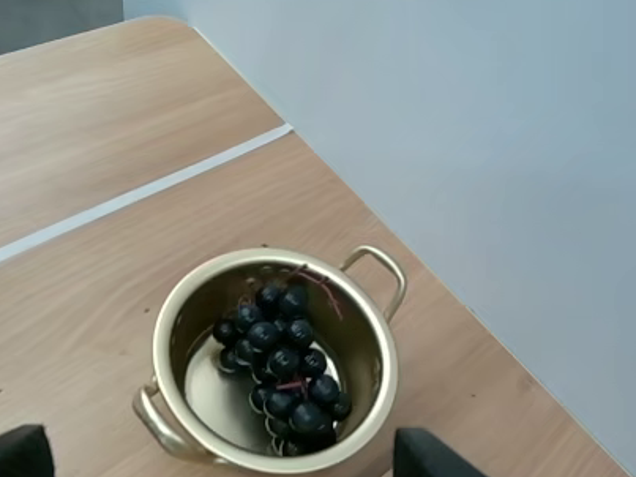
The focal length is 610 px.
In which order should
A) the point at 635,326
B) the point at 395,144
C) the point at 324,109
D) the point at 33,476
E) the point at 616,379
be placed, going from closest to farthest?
1. the point at 33,476
2. the point at 635,326
3. the point at 616,379
4. the point at 395,144
5. the point at 324,109

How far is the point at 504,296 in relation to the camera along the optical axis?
0.52 meters

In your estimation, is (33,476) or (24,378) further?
(24,378)

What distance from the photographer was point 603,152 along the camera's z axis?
0.40 meters

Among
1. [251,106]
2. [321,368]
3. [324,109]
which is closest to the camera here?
[321,368]

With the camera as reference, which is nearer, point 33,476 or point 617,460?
point 33,476

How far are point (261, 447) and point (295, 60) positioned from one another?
360 mm

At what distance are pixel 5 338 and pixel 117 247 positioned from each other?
0.380 ft

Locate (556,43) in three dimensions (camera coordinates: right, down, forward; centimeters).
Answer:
(14.8, -12.1, 39.6)

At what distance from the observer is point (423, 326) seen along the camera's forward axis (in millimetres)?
532

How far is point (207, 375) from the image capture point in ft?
1.47

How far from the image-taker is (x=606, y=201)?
1.352 feet

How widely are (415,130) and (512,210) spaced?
4.09 inches

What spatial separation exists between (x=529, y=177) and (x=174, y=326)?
0.893 ft

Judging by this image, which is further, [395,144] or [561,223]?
[395,144]

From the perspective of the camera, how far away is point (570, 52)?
0.39m

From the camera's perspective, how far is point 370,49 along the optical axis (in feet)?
1.69

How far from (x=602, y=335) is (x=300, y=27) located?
36.5cm

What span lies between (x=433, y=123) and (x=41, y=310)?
338 mm

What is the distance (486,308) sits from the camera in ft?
1.76

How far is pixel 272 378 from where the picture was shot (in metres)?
0.41

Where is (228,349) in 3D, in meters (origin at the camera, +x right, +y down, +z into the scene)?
(-0.067, 0.083, 0.451)

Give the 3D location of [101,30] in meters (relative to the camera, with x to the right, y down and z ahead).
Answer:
(-0.234, -0.223, 0.666)
